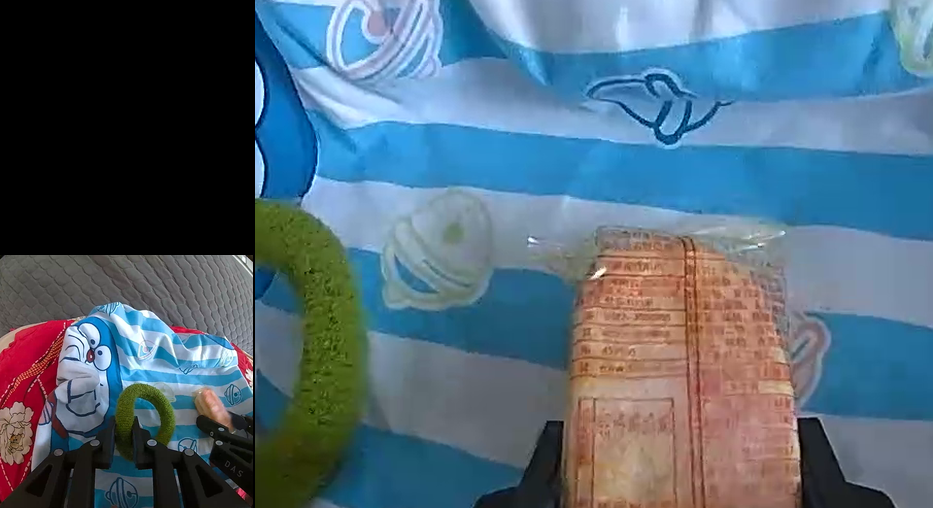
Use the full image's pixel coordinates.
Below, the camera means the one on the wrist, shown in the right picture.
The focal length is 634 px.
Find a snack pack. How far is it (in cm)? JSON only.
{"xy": [680, 432], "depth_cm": 9.7}
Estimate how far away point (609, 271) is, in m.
0.115
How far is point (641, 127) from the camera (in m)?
0.168
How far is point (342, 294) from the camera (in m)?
0.132
